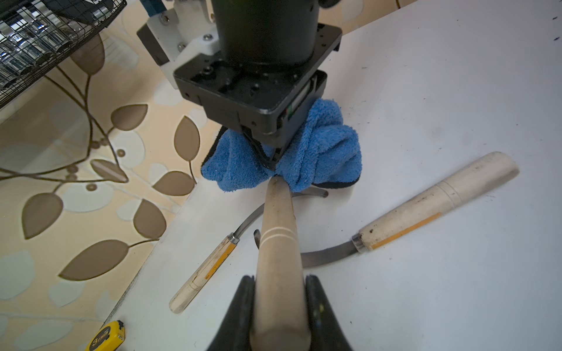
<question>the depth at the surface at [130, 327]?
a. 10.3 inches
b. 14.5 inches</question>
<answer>b.</answer>
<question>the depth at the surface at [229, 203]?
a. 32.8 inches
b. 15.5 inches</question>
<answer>b.</answer>
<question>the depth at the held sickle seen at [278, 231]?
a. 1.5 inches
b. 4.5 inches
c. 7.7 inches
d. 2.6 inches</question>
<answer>b.</answer>
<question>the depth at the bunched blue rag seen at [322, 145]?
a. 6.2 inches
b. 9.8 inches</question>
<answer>a.</answer>
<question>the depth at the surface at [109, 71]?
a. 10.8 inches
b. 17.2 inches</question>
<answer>b.</answer>
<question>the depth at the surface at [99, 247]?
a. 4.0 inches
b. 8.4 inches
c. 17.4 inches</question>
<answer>c.</answer>
